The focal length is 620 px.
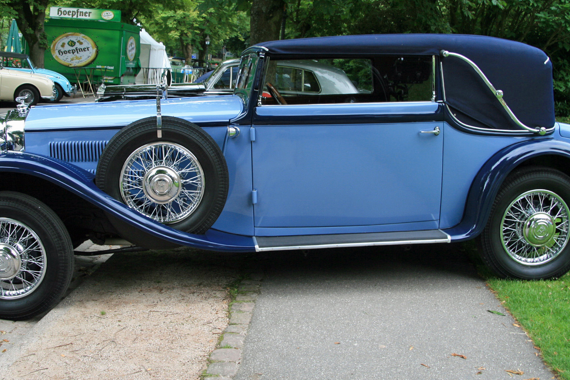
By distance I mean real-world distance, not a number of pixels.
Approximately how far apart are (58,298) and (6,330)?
0.39 meters

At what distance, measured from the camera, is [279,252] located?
224 inches

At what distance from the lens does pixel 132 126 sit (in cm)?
421

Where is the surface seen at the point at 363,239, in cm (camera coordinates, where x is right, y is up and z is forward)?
(56, -36, 453)

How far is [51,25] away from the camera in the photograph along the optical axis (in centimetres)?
2553

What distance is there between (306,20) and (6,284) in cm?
1533

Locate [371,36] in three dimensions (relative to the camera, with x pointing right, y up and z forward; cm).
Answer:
(66, 118, 474)

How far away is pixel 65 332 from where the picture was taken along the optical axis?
152 inches

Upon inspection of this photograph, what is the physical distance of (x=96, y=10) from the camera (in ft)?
83.7

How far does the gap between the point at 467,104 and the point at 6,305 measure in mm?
3572

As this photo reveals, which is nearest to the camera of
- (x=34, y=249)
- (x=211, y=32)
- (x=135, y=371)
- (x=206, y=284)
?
(x=135, y=371)

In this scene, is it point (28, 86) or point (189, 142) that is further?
point (28, 86)

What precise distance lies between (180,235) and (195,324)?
1.96ft

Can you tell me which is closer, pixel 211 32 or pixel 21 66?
pixel 21 66

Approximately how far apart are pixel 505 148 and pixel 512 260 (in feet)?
2.82

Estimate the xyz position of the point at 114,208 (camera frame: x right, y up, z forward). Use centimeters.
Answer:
(-113, -12, 411)

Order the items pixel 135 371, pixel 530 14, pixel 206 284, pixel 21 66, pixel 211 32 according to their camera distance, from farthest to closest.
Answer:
pixel 211 32, pixel 21 66, pixel 530 14, pixel 206 284, pixel 135 371

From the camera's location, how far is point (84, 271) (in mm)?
5264

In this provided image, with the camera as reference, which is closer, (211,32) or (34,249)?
(34,249)

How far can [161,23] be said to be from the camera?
39431 millimetres

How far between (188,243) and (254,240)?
1.68 feet

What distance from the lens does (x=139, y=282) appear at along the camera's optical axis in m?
4.86

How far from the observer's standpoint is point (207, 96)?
5.24 metres
